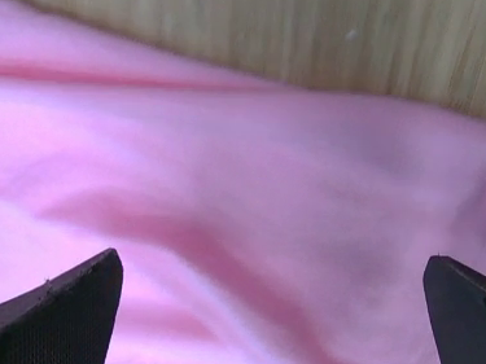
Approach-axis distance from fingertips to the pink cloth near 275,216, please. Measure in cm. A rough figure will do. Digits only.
3
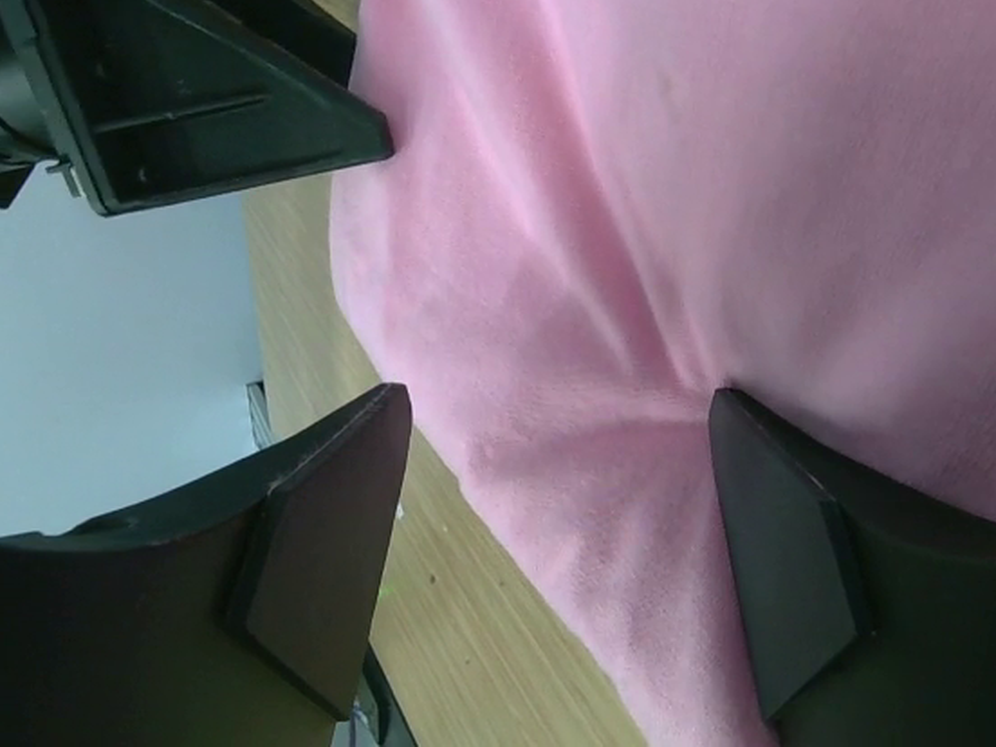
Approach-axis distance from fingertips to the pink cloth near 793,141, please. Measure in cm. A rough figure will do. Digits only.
2
